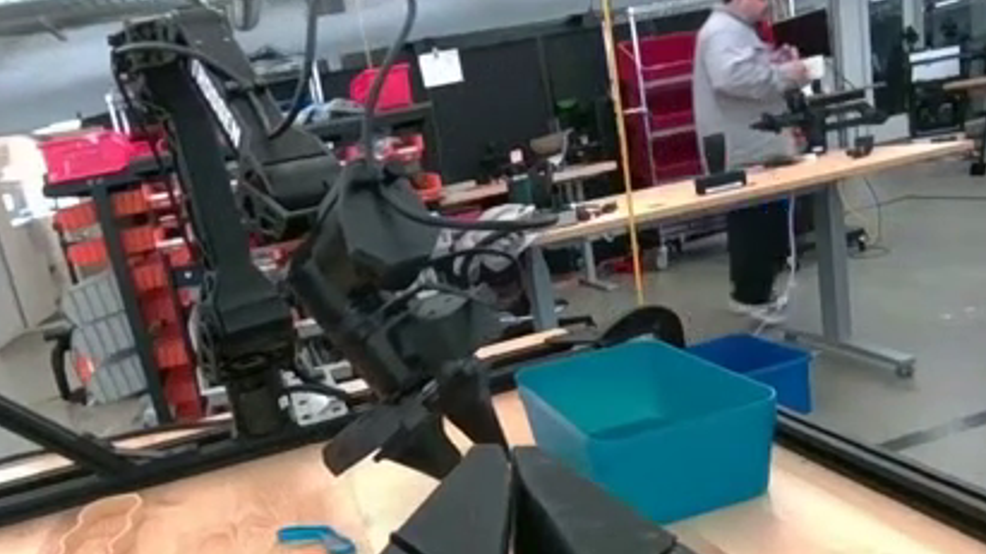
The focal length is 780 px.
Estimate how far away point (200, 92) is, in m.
0.613
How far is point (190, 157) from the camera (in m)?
0.691
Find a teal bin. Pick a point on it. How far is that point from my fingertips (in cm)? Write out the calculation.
Where the fingertips would meet: pixel (502, 475), depth ≈ 10.9 cm
Teal bin: pixel (696, 432), depth ≈ 48.0 cm
Forward = object depth - fingertip depth = 48.0 - 10.9 = 37.1 cm
Right of the fingertips ≈ 15.7 cm
Down from the fingertips ≈ 3.7 cm
Total distance = √(forward² + right² + down²) = √(37.1² + 15.7² + 3.7²) = 40.5 cm
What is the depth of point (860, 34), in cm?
488.1
